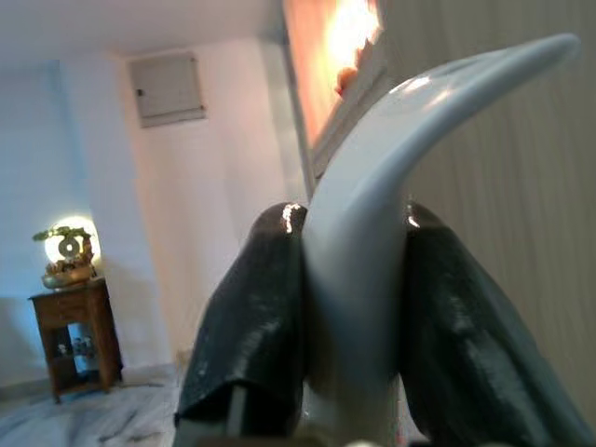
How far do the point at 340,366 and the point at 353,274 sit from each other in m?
0.019

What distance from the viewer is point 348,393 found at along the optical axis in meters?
0.071

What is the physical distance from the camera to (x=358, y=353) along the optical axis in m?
0.069

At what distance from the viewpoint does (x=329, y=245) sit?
2.50 inches

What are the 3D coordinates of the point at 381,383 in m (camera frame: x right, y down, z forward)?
(0.016, 0.032, 0.072)

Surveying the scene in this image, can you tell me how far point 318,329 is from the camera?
6.7 cm

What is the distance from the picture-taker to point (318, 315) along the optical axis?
0.066 meters

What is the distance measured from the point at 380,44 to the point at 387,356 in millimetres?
916

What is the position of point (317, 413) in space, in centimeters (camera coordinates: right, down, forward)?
(0.3, 3.8, 7.3)

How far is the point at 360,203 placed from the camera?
62mm

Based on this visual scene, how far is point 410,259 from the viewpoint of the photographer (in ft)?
0.222

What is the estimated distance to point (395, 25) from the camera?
2.761 ft

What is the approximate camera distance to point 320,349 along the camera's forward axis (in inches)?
2.70

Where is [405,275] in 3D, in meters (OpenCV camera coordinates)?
(0.019, 0.010, 0.068)
